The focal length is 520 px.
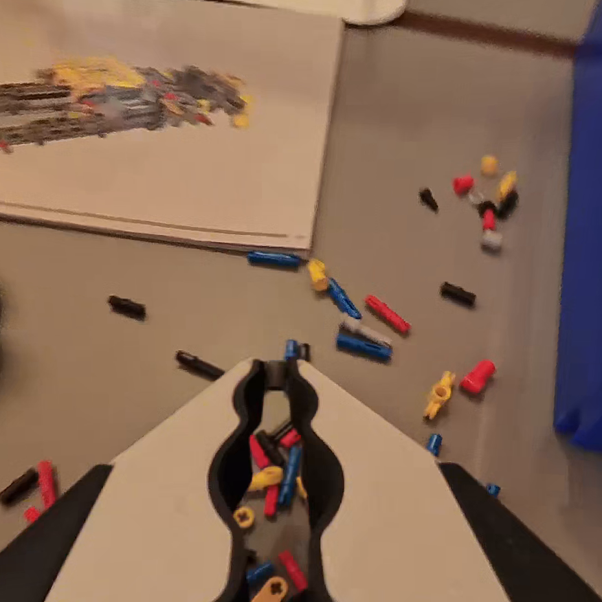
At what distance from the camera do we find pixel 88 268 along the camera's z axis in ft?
0.812

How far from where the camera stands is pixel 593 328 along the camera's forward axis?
198mm

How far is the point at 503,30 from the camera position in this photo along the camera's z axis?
0.385 m

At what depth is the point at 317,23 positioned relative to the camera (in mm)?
371

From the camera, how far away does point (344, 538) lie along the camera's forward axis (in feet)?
0.242

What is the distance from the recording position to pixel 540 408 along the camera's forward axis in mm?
219

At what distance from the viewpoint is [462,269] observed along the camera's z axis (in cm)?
26.3

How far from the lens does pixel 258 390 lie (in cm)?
12.7

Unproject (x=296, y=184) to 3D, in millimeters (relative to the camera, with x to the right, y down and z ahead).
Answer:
(-3, -53, 286)

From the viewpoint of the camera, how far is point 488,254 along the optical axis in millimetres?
270
